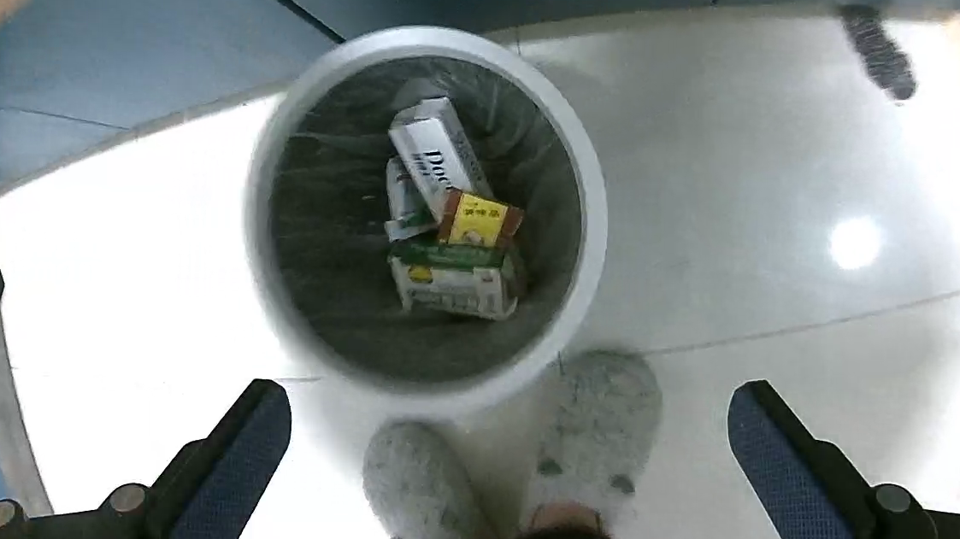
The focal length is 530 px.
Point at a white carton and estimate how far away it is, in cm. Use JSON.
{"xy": [428, 137], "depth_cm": 39.9}
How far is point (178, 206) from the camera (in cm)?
61.5
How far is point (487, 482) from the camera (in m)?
0.572
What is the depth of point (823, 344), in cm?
51.3
